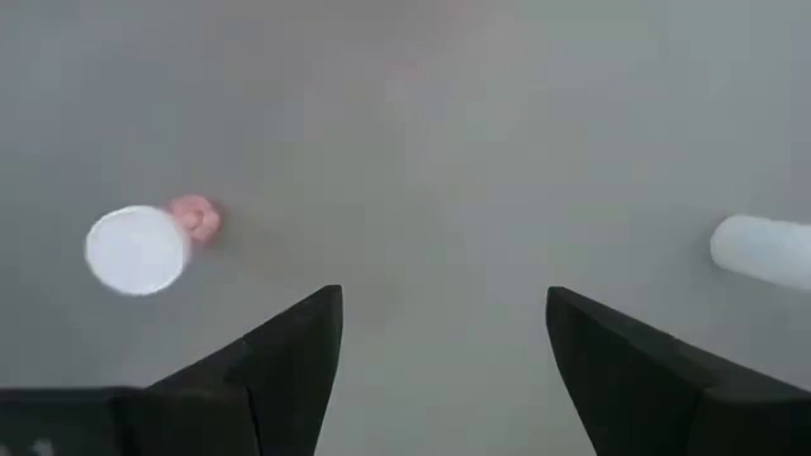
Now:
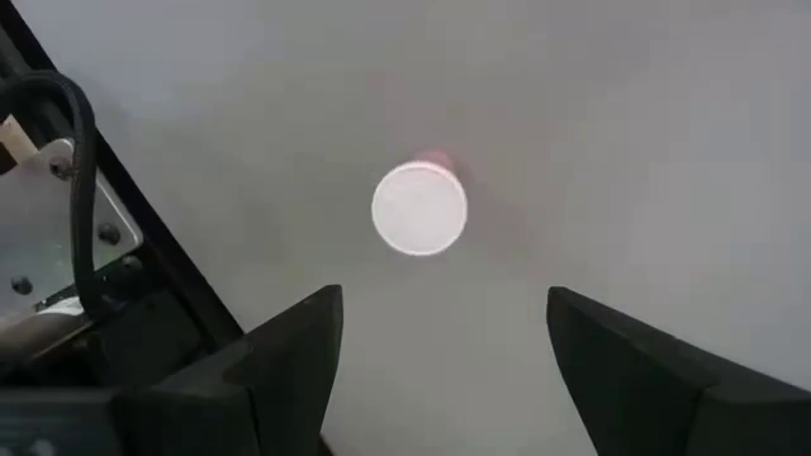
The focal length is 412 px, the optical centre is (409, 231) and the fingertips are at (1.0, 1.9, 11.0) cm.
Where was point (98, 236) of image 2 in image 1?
out of view
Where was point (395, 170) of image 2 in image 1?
[108, 215]
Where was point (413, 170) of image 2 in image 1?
[125, 215]
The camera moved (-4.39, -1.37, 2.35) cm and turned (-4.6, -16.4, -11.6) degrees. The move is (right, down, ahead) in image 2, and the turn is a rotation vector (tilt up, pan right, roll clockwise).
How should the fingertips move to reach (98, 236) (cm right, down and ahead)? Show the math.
In image 1: out of view, so can't triangulate
Depth ~ 17.9 cm
Right of the camera ~ -13.7 cm
Down from the camera ~ 0.2 cm
From the fingertips = (right, down, depth) - fingertips = (-13.7, 0.2, 17.9) - (1.0, 1.9, 11.0) = (-14.7, -1.7, 6.9) cm
Is that point where the fingertips would close? no
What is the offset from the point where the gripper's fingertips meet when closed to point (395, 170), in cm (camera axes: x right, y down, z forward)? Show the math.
In image 1: (108, 215)
Lens distortion: small
Without the rotation = (108, 215) rotated by (4.6, 16.4, 11.6) degrees = (269, 145)
Disparity in x = 269 - 395 = -126 px
Pixels from centre = 269 - 409 = -140 px
Depth = (focal length * move right - pixels from centre * move ahead) / disparity = (412 * (-4.39) - (-140) * 2.35) / (-126) = (-1808.68 - (-329)) / (-126) = -1479.68 / (-126) = 11.7 cm
Right of the camera = (x - centre x) * depth / focal length = (395 - 409) * 11.7 / 412 = -0.4 cm
Down from the camera = (y - centre y) * depth / focal length = (170 - 231) * 11.7 / 412 = -1.7 cm
From the fingertips = (right, down, depth) - fingertips = (-0.4, -1.7, 11.7) - (1.0, 1.9, 11.0) = (-1.4, -3.6, 0.7) cm
Is that point where the fingertips would close? no
